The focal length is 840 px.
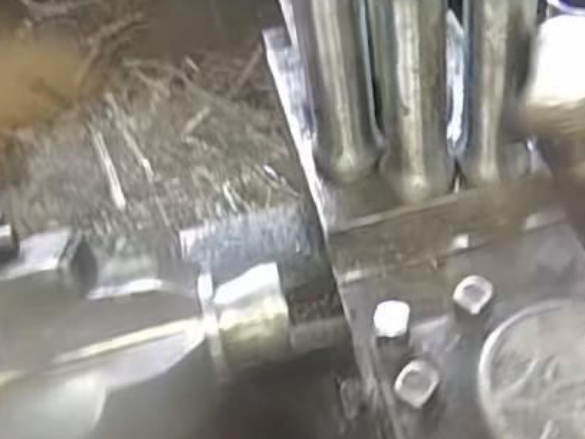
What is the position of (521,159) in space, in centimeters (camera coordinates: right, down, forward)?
(18.0, -4.7, 63.8)

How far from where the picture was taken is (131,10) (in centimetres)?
228.4

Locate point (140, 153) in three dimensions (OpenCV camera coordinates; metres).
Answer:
(-0.211, -0.099, 1.235)

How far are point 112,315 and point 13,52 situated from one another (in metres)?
2.037

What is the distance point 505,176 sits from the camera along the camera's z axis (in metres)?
0.633

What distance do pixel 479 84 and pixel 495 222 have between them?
0.394ft

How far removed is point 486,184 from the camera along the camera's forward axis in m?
0.632

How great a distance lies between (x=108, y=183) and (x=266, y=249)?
0.550 m

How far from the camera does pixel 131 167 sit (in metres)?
1.215

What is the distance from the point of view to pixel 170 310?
471 millimetres

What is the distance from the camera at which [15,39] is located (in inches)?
93.24

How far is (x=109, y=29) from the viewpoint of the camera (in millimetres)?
2272

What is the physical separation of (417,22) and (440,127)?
9.6 cm

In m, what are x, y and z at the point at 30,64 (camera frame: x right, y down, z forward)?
(-0.679, -0.419, 2.299)

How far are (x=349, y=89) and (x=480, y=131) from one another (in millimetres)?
103

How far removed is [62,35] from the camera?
2331mm

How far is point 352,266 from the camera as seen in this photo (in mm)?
628

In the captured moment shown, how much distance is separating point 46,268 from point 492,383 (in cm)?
24.2
